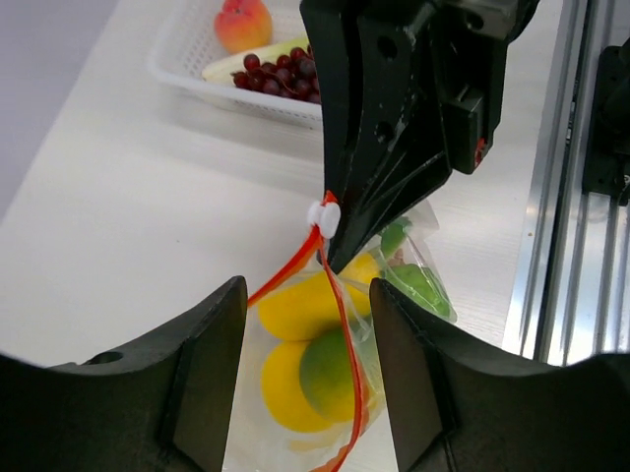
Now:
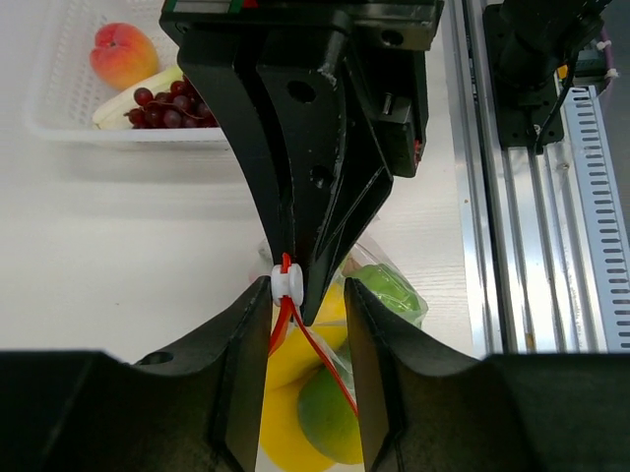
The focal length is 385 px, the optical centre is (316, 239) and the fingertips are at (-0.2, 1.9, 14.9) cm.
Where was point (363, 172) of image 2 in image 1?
[425, 152]
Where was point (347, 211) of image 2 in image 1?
[400, 181]
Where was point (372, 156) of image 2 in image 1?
[436, 139]
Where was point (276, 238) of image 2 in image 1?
[331, 180]
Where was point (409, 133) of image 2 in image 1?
[473, 123]
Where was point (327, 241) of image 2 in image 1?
[374, 200]
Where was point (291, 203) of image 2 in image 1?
[353, 151]
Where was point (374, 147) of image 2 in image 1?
[439, 128]
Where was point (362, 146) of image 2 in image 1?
[429, 124]
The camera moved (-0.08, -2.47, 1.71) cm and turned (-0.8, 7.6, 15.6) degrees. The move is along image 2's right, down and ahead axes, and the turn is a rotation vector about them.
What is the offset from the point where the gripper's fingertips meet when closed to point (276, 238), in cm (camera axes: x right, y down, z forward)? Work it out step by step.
In image 1: (331, 180)
Lens distortion: small
With the camera's turn undone = (331, 180) rotated by (0.8, -7.6, -15.6) degrees = (263, 179)
Disparity in y = 179 - 238 = -59 px
Pixels from centre = 179 - 239 = -60 px
Depth = (focal length × move down - pixels from centre × move ahead) / disparity = (385 × (-2.47) - (-60) × 1.71) / (-59) = (-950.95 - (-102.6)) / (-59) = -848.35 / (-59) = 14.4 cm
Right of the camera = (x - centre x) × depth / focal length = (276 - 316) × 14.4 / 385 = -1.5 cm
Down from the camera = (y - centre y) × depth / focal length = (238 - 239) × 14.4 / 385 = 0.0 cm
Offset = (right, down, depth) - fingertips = (-1.5, 0.0, 14.4) - (-0.2, 1.9, 14.9) = (-1.3, -1.9, -0.5) cm
Between the fingers? maybe
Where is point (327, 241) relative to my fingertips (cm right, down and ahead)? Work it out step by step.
In image 1: (374, 200)
Lens distortion: small
With the camera's turn undone = (374, 200) rotated by (0.8, -7.6, -15.6) degrees = (310, 188)
Disparity in y = 188 - 241 = -53 px
Pixels from centre = 188 - 239 = -51 px
Depth = (focal length × move down - pixels from centre × move ahead) / disparity = (385 × (-2.47) - (-51) × 1.71) / (-53) = (-950.95 - (-87.21)) / (-53) = -863.74 / (-53) = 16.3 cm
Right of the camera = (x - centre x) × depth / focal length = (327 - 316) × 16.3 / 385 = 0.5 cm
Down from the camera = (y - centre y) × depth / focal length = (241 - 239) × 16.3 / 385 = 0.1 cm
Offset = (right, down, depth) - fingertips = (0.5, 0.1, 16.3) - (-0.2, 1.9, 14.9) = (0.7, -1.8, 1.4) cm
Between the fingers? no
